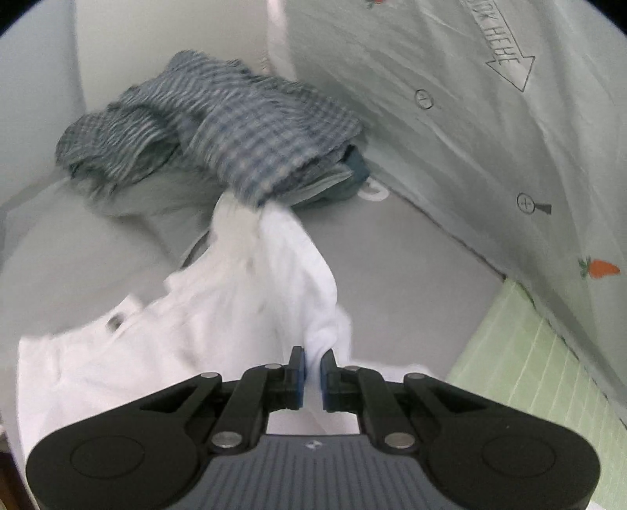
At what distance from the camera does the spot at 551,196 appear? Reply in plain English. The z-distance from the camera to the spot at 551,196 is 255 millimetres.
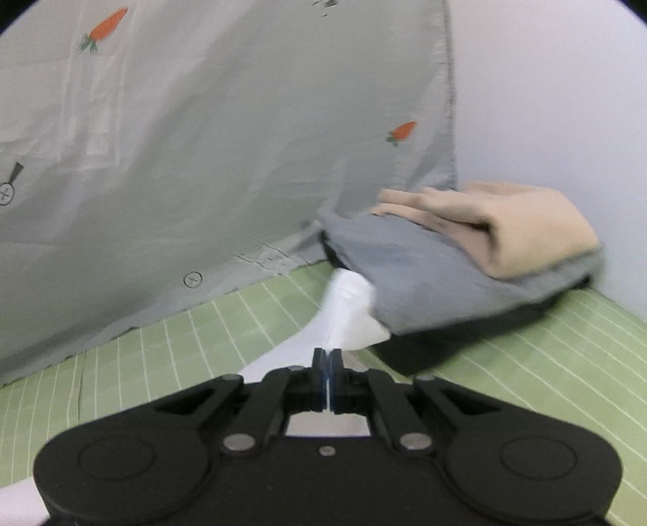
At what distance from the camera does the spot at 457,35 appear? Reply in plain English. The z-distance from the camera to the spot at 457,35 is 352 millimetres.
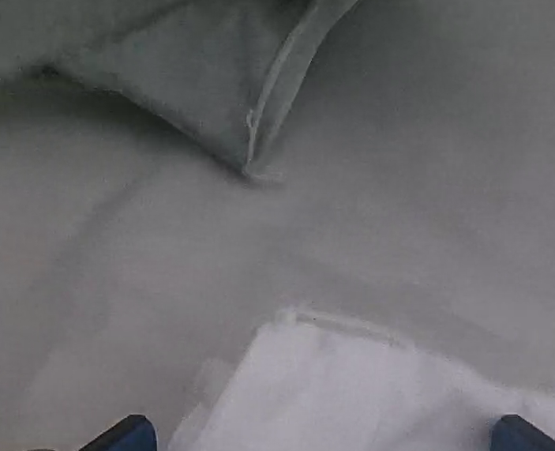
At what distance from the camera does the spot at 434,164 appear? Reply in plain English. The z-distance from the camera to the spot at 434,164 is 259 millimetres.
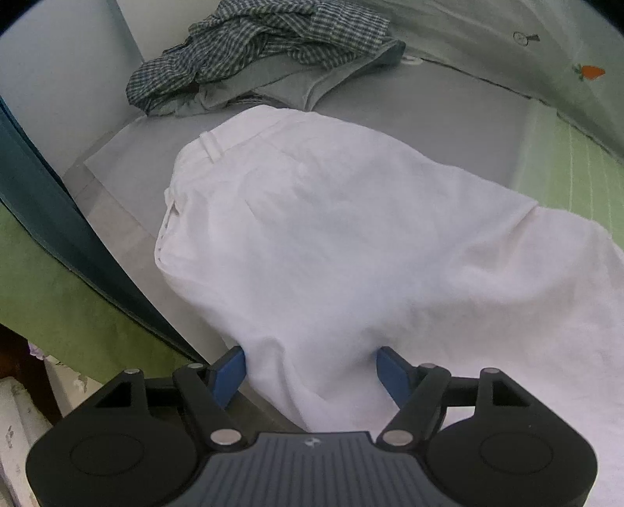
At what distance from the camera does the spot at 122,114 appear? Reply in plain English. The z-distance from the camera to the spot at 122,114 is 460 millimetres.
